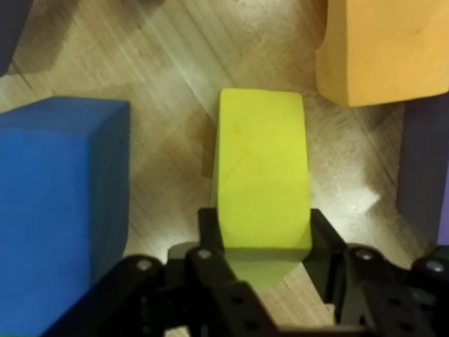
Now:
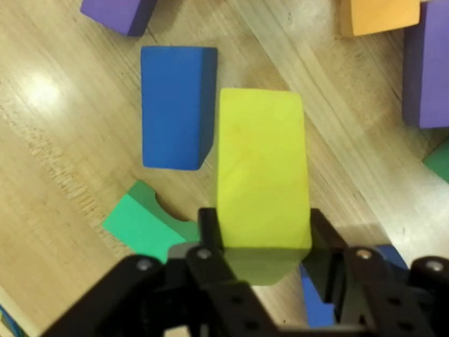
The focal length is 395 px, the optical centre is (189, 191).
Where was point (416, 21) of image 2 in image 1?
[445, 88]
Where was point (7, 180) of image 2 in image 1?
out of view
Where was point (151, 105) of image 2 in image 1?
out of view
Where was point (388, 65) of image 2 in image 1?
[381, 136]
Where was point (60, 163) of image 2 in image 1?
out of view
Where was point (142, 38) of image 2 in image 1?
[4, 79]
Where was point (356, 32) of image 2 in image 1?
[352, 99]
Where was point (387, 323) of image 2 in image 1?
on the gripper
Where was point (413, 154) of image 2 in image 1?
[408, 255]
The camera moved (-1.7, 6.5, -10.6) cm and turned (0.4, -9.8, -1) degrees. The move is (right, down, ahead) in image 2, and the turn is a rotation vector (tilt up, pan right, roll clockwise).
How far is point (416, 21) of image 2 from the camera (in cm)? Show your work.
In image 1: (445, 88)
Lens distortion: small
Corrected for the turn = (445, 88) rotated by (-0.4, 9.8, 1) degrees = (556, 82)
Disparity in x = 556 - 416 = 140 px
Pixels from centre = 556 - 189 = 367 px
Depth = (focal length · move right - pixels from centre · move ahead) / disparity = (395 · (-1.7) - 367 · (-10.6)) / 140 = (-671.5 - (-3890.2)) / 140 = 3218.7 / 140 = 23.0 cm
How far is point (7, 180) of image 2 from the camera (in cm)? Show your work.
In image 1: out of view, so can't triangulate
Depth by eye ≈ 37.1 cm
